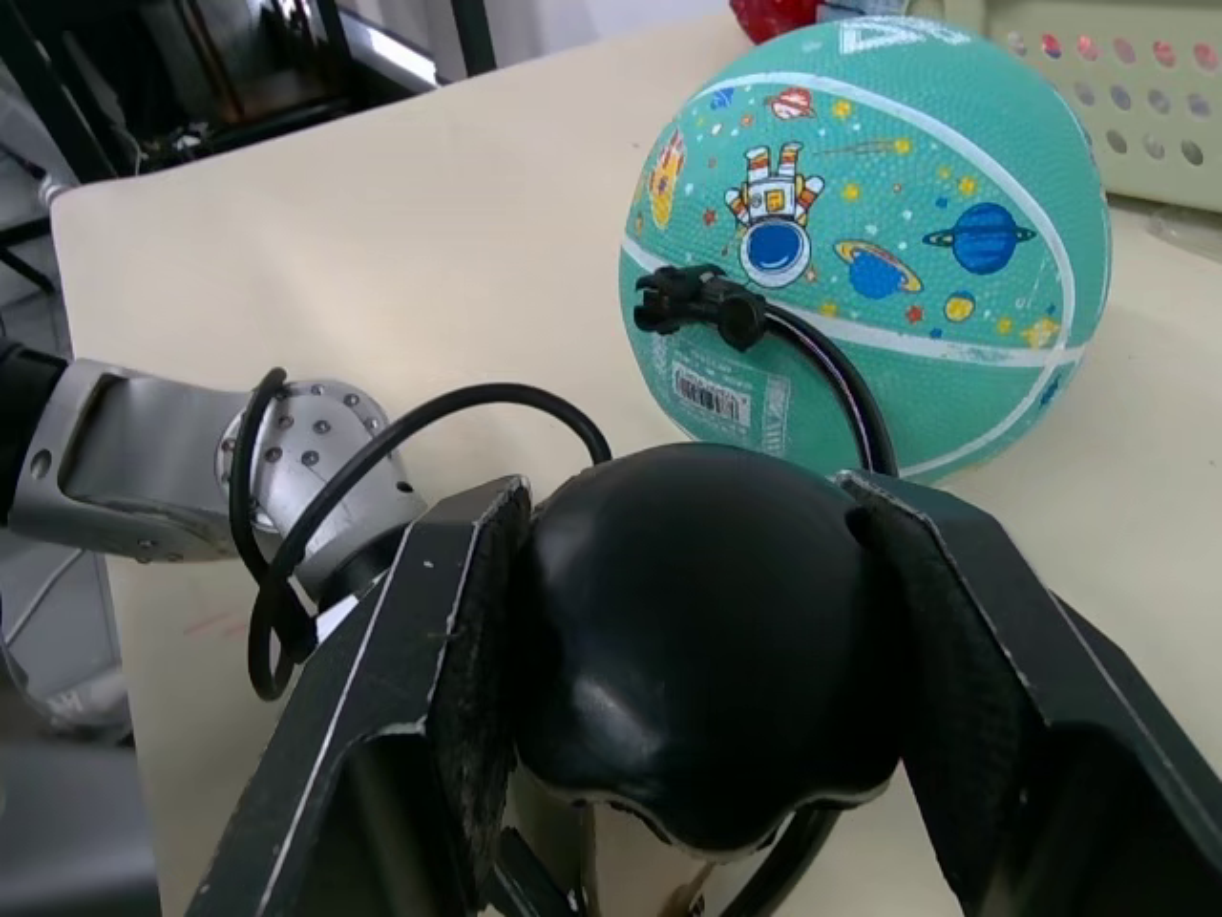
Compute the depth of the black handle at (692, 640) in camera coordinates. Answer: Looks like 7 centimetres.
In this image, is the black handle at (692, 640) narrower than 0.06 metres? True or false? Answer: True
